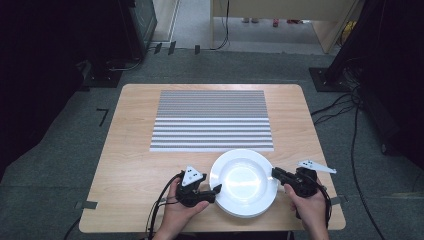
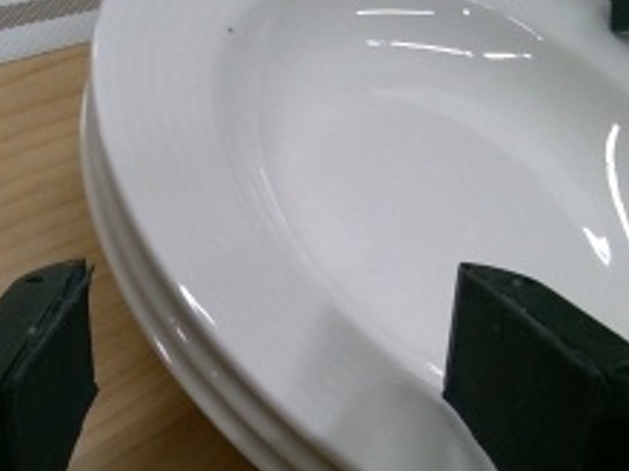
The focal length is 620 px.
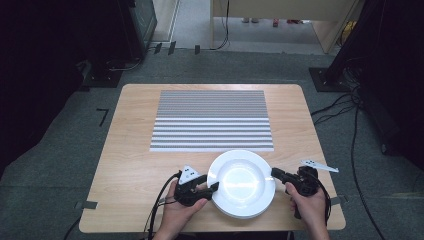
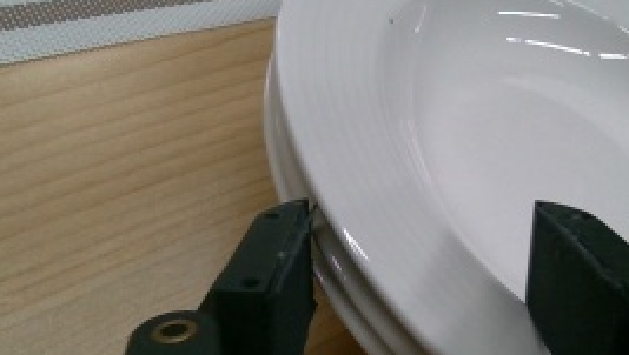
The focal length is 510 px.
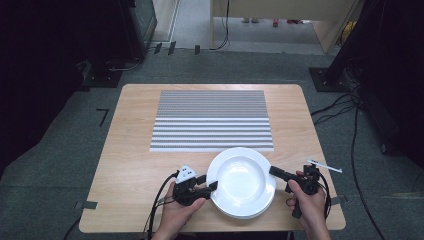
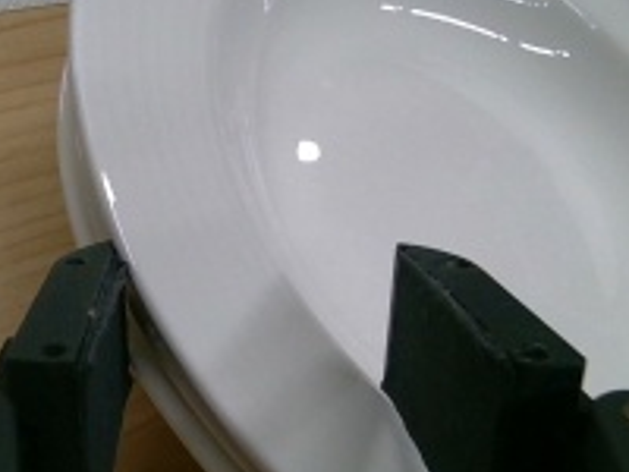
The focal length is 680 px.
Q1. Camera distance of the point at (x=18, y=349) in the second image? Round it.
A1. 3 in

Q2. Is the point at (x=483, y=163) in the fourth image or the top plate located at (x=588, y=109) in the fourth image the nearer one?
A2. the point at (x=483, y=163) in the fourth image

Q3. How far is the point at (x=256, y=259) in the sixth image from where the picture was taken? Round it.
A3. 4 in

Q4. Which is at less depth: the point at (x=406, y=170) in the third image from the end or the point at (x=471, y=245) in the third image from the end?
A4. the point at (x=406, y=170) in the third image from the end

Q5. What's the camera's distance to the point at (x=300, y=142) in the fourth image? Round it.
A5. 4 in

